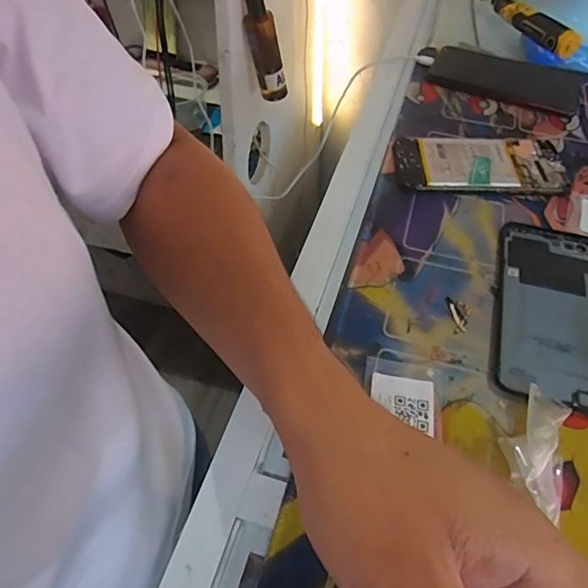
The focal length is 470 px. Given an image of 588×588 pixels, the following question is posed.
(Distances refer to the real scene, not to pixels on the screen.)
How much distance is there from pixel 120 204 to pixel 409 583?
0.837ft

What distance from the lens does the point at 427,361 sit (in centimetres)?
31.6

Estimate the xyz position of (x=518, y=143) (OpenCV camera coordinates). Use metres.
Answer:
(0.212, -0.142, 0.433)

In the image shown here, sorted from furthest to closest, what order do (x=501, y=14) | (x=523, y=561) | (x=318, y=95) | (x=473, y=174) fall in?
(x=318, y=95) → (x=501, y=14) → (x=473, y=174) → (x=523, y=561)

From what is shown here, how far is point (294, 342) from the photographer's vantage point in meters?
0.221

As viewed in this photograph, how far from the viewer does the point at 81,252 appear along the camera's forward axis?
242 mm

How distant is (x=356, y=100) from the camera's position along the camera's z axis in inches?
41.26

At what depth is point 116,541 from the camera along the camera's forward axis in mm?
302

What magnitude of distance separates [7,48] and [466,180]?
0.337m

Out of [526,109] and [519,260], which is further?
[526,109]

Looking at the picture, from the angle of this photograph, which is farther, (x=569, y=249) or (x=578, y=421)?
(x=569, y=249)

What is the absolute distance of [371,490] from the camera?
0.529ft

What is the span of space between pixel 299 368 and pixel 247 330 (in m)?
0.042

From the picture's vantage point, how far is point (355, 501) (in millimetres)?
161

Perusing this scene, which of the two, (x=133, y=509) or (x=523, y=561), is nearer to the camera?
(x=523, y=561)

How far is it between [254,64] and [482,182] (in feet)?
1.197

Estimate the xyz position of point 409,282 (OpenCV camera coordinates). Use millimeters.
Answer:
(88, -9, 353)

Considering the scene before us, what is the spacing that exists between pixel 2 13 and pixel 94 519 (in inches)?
9.86

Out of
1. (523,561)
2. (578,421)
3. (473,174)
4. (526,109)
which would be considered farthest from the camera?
(526,109)

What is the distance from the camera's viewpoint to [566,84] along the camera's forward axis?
0.496 metres

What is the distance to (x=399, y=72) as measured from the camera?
1.709ft

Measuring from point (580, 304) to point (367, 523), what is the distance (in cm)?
26.5

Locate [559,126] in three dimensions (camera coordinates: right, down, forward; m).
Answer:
(0.268, -0.168, 0.459)
